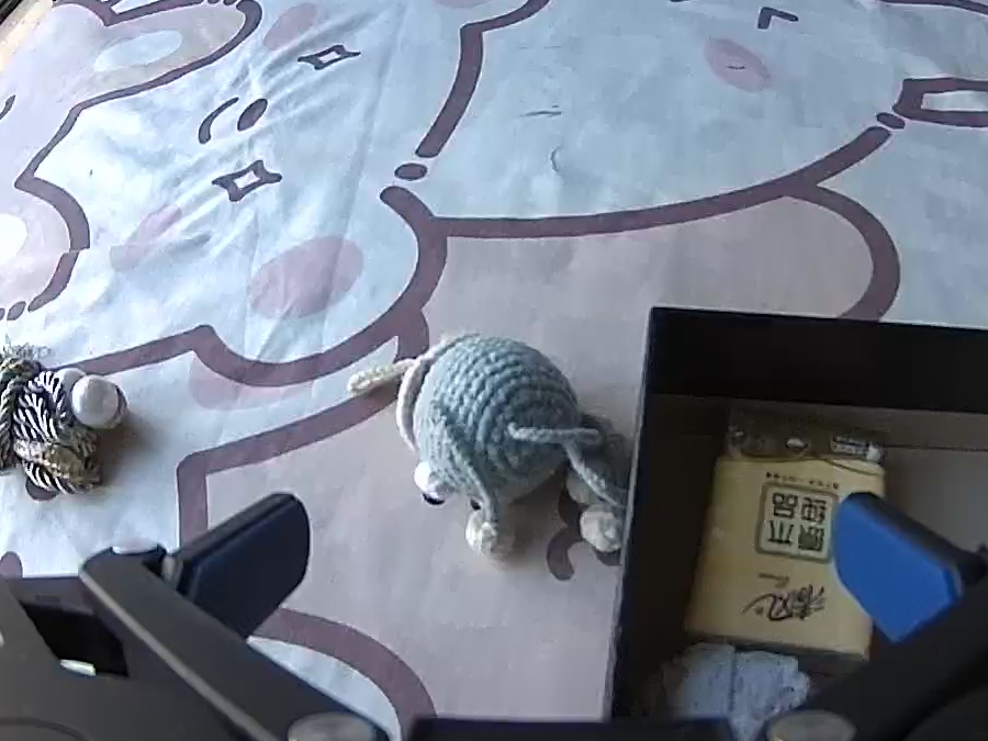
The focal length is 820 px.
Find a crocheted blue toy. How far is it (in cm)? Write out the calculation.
Location: (491, 416)
Edge pixels: (429, 501), (577, 399)
Size in the image = sqrt((577 - 429)^2 + (501 - 399)^2) = 180 px
True size ≈ 5.4 cm
Distance from the camera = focal length * true size / size in the image = 820 * 5.4 / 180 = 24.6 cm
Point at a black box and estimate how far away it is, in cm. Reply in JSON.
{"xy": [966, 411], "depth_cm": 23.9}
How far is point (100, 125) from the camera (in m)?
0.40
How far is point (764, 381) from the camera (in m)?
0.24
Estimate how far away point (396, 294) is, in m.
0.31
